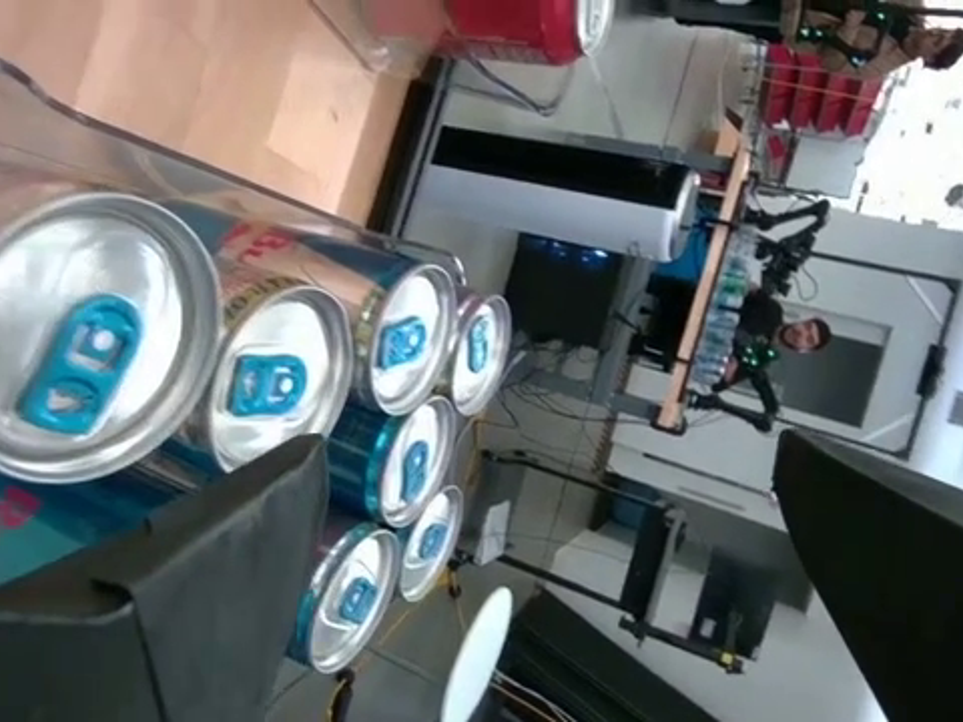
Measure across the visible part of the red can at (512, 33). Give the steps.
True size ≈ 12.1 cm
Edge pixels: (376, 33), (606, 33)
Size in the image = 606 - 376 = 230 px
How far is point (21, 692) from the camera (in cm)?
4.7
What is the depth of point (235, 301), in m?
0.147
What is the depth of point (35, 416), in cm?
10.8
